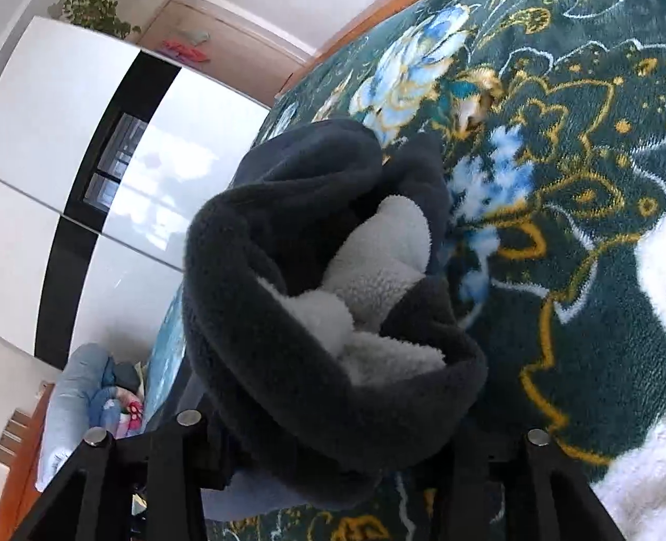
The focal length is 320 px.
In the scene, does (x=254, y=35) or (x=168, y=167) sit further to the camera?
(x=254, y=35)

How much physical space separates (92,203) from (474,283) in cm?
187.4

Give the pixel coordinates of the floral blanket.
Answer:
(603,177)

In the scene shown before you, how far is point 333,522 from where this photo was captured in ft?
0.409

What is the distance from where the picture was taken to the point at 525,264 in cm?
10.8

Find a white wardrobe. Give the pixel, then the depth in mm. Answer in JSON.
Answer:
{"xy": [55, 151], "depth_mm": 1167}

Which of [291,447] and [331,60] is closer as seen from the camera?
[291,447]

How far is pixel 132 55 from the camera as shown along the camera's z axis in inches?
46.23

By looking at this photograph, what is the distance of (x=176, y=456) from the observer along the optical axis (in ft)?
0.199

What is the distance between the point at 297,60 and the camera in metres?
2.774

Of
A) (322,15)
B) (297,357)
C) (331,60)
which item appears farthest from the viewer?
(322,15)

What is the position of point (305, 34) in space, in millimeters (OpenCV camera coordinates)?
(-220, -2163, 2351)

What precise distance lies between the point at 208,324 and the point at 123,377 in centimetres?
160.2

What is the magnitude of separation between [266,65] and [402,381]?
3.419 m

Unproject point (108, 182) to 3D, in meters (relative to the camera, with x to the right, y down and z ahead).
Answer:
(-1.190, -0.480, 1.366)

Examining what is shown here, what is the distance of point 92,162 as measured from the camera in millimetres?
1292

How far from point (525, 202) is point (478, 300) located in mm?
46

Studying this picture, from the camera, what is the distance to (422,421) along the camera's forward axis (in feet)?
0.202

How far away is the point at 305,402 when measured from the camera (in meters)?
0.061
